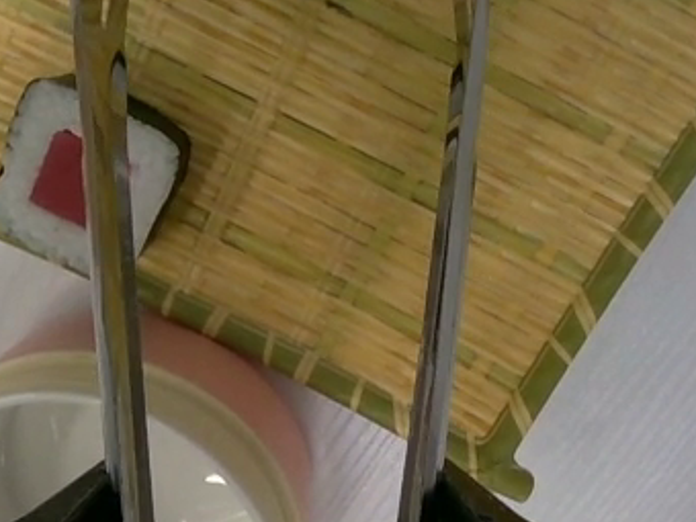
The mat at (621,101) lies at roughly 21.1 cm from the camera.
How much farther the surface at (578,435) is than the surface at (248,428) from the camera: 3.9 cm.
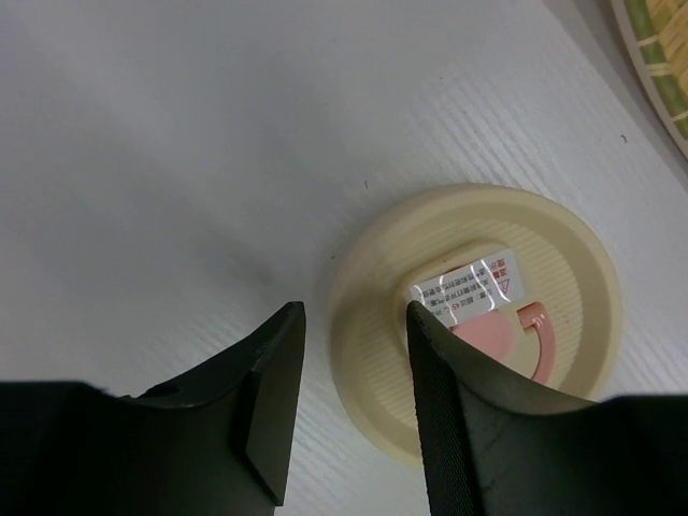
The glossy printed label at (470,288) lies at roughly 15.2 cm from the camera.
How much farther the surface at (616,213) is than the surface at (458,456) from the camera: 9.9 cm.
